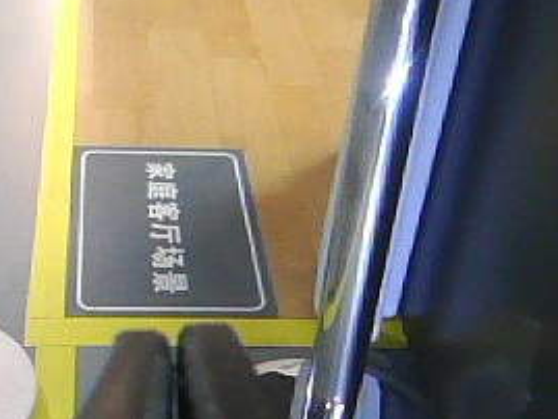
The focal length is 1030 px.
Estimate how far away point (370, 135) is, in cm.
98.5
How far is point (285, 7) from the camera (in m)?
2.414
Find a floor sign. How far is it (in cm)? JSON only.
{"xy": [169, 229], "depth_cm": 165.2}
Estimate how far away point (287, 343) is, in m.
1.436
